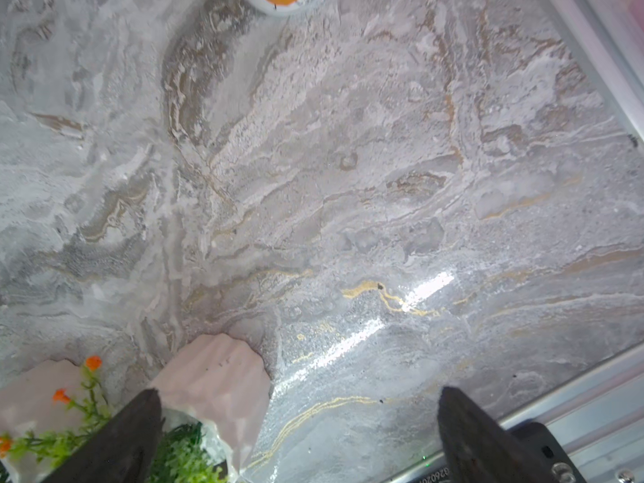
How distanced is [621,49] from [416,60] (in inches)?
4.83

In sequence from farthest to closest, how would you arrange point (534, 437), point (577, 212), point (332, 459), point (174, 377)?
point (332, 459)
point (534, 437)
point (577, 212)
point (174, 377)

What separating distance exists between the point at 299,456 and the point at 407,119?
28.0cm

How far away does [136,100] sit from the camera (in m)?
0.227

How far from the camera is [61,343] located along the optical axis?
27.5cm

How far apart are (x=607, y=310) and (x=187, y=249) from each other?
1.044 ft

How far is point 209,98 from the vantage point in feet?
0.735

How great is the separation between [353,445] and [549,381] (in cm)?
16.1

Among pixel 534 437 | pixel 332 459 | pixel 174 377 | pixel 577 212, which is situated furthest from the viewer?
pixel 332 459

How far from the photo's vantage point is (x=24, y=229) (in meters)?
0.255

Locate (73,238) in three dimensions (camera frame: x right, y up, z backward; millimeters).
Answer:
(-225, 2, -253)

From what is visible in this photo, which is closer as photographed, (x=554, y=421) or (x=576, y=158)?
(x=576, y=158)

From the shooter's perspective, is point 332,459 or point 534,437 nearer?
point 534,437

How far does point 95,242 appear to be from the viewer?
253 mm

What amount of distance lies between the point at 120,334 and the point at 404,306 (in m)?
0.255

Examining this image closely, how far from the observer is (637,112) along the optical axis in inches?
8.27

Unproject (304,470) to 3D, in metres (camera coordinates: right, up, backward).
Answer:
(-0.017, -0.194, -0.280)

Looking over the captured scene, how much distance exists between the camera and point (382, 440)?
26.9 cm

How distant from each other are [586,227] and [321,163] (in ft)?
0.616

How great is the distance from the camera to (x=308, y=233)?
0.239m

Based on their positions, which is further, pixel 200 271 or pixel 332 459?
pixel 332 459

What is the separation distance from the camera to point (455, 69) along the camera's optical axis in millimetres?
212

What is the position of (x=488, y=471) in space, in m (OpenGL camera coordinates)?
(0.041, -0.053, -0.081)
